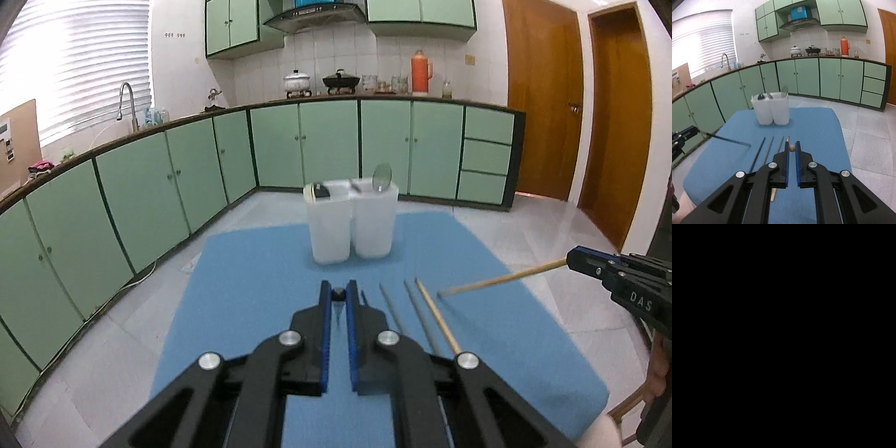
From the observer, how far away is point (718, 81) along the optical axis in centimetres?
129.2

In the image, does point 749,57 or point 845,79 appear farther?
point 749,57

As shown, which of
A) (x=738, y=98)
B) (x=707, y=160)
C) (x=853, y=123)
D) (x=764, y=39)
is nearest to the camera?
(x=707, y=160)

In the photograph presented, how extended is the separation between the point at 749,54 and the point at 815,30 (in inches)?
61.98

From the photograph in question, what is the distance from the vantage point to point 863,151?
748 mm

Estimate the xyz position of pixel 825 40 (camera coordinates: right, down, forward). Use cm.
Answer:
(84.1, -153.2, 170.8)

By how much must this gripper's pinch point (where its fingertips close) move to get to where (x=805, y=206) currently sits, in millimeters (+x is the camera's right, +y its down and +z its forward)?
(33, 167, 35)

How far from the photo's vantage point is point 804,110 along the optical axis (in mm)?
546

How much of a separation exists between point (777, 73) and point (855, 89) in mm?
1613

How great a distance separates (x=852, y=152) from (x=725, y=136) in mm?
1022

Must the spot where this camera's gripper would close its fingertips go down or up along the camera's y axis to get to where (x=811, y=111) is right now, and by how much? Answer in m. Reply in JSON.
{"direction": "up", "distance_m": 0.049}

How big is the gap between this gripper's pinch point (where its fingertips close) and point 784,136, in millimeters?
276

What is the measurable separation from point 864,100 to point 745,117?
5.656 ft

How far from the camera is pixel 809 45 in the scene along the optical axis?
1.995 meters

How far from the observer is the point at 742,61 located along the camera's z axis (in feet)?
6.696

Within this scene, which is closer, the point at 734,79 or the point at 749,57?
the point at 734,79

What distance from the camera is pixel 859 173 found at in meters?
0.581

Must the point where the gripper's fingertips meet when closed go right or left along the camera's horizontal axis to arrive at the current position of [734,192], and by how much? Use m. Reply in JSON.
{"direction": "left", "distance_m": 0.041}

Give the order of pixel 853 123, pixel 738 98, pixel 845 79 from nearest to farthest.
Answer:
pixel 853 123, pixel 845 79, pixel 738 98

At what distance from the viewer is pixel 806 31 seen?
1846mm

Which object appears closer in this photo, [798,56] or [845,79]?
[845,79]

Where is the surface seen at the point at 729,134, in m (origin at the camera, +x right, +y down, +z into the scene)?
(-0.269, 0.103, 0.461)

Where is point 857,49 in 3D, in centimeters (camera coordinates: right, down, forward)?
(138.8, -125.8, 140.6)

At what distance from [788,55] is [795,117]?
2.445 m

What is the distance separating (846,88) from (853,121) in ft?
1.965

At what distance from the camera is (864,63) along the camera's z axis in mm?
1092

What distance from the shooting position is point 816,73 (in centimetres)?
170.1
